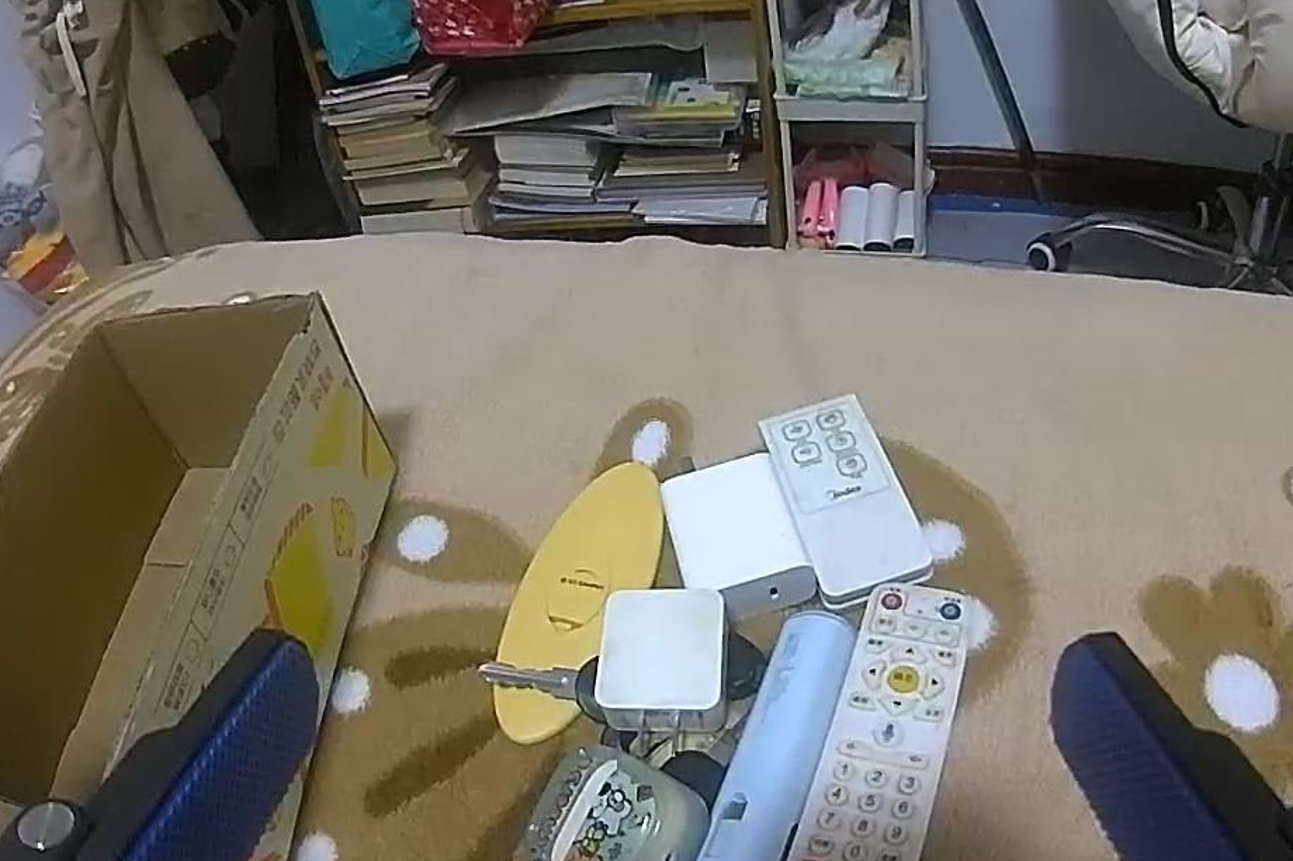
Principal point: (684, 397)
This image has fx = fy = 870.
Input: Assuming the axes x forward, y right, z down, what is the location of the white socket adapter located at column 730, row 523 in centimeters relative to the camera?
Output: [35.5, 2.0, 5.5]
